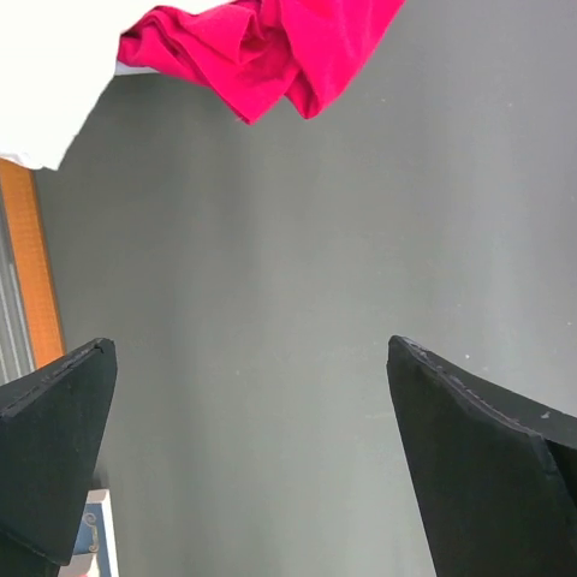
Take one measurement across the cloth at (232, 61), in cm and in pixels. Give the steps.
Actual span: about 12.7 cm
Opposite edges: (122, 61), (366, 61)
Apparent span = 366 - 122 = 244 px
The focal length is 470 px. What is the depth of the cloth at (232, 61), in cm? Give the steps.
Distance from the camera = focal length * actual span / apparent span = 470 * 12.7 / 244 = 24.5 cm
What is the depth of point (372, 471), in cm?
40.1
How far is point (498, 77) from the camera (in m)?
0.382
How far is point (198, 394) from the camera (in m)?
0.373
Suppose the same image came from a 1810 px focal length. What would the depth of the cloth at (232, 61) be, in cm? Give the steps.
Distance from the camera = focal length * actual span / apparent span = 1810 * 12.7 / 244 = 94.2 cm
